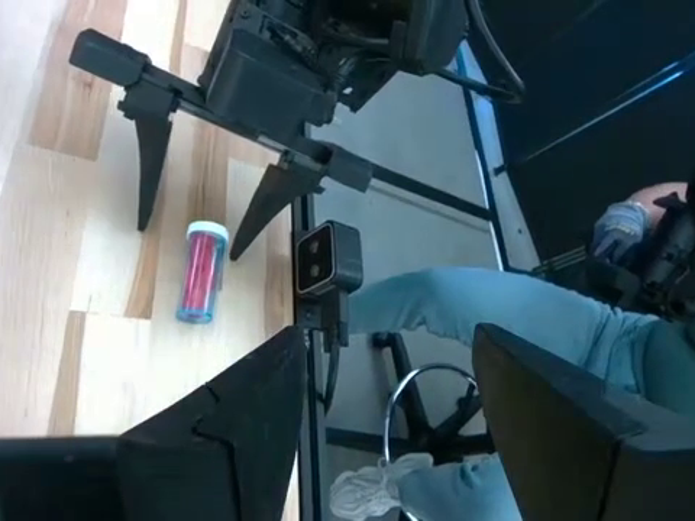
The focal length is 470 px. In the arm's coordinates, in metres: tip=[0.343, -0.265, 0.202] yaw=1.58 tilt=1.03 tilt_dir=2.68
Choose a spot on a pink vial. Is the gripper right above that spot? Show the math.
Pink vial: pixel (207, 233)
Going straight down, the gripper lands at: (140, 453)
Error right in the picture ≈ 0.008 m
Error up in the picture ≈ 0.133 m
Picture right, in the arm's axes = (cos(yaw), sin(yaw)) = (cos(1.58), sin(1.58)) = (-0.009, 1.000)
Picture up, in the arm's axes = (-sin(yaw), cos(yaw)) = (-1.000, -0.009)
Move = error right × picture right + error up × picture up = 0.008 × (-0.009, 1.000) + 0.133 × (-1.000, -0.009) = (-0.133, 0.007) m
Target = tip + move = (0.343, -0.265) + (-0.133, 0.007) = (0.210, -0.258) m
Distance to move = √((-0.133)² + 0.007²) = 0.133 m
Lined up (within 0.02 m)? 0.133 ≥ 0.02, so no
